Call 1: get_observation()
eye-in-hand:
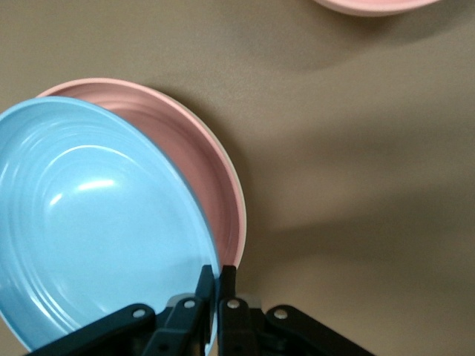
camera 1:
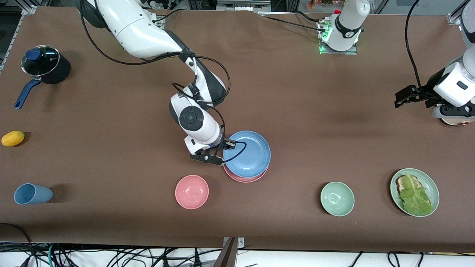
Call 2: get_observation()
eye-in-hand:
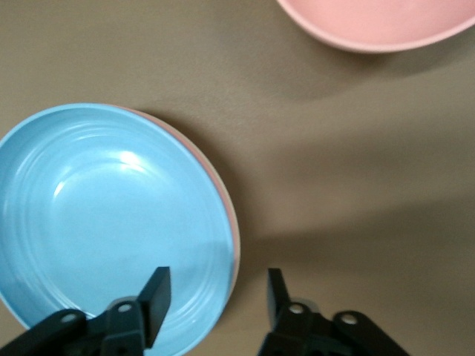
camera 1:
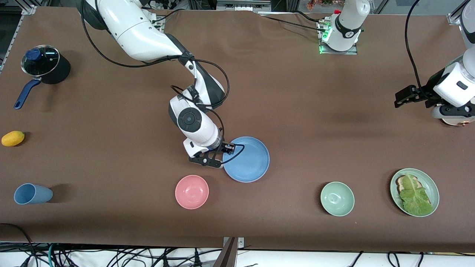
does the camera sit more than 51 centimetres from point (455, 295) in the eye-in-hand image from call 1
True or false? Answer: False
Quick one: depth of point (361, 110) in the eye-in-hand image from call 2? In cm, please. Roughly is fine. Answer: Point (361, 110) in the eye-in-hand image from call 2 sits about 20 centimetres away.
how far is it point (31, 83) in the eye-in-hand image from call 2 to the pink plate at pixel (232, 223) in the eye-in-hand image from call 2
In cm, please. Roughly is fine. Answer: 21 centimetres
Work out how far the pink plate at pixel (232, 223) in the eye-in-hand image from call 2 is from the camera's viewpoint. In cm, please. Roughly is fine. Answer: It's about 19 centimetres away.
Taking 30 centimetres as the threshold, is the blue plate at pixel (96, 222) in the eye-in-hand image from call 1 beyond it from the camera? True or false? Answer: False
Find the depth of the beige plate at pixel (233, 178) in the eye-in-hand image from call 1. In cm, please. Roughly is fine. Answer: About 20 centimetres from the camera.
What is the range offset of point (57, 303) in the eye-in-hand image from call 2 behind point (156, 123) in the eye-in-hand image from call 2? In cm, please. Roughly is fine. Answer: Something like 6 centimetres.
